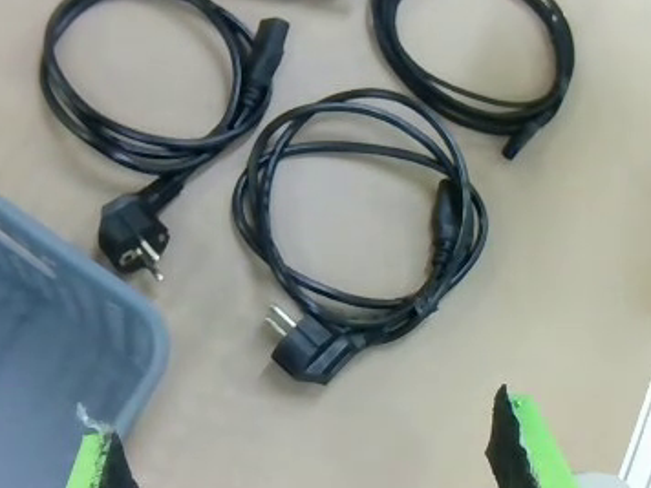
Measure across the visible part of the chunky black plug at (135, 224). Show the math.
True size: about 3.9 cm
Opposite edges: (100, 216), (166, 231)
Size in the image = sqrt((166 - 100)^2 + (231 - 216)^2) = 68 px
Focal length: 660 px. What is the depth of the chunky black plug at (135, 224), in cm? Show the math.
Depth = focal length * true size / size in the image = 660 * 3.9 / 68 = 37.9 cm
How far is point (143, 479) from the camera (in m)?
0.352
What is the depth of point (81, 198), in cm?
38.8
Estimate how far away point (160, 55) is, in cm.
42.5
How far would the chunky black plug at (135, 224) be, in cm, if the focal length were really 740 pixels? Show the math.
Depth = focal length * true size / size in the image = 740 * 3.9 / 68 = 42.4 cm
